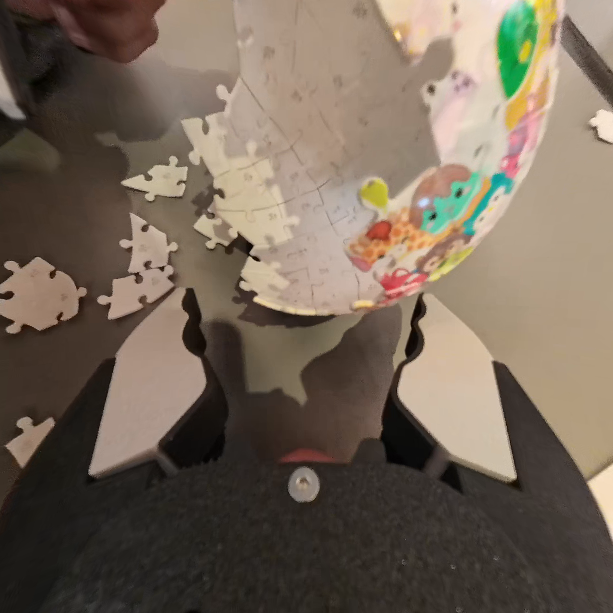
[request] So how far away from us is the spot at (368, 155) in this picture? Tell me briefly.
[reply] The spot at (368, 155) has a depth from the camera of 6.1 centimeters.
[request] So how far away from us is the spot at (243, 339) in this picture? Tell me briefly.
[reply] The spot at (243, 339) has a depth from the camera of 15.1 centimeters.
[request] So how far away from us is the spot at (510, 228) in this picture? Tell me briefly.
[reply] The spot at (510, 228) has a depth from the camera of 16.9 centimeters.
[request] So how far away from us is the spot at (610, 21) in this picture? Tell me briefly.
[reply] The spot at (610, 21) has a depth from the camera of 21.8 centimeters.
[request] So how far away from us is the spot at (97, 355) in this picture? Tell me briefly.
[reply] The spot at (97, 355) has a depth from the camera of 14.8 centimeters.
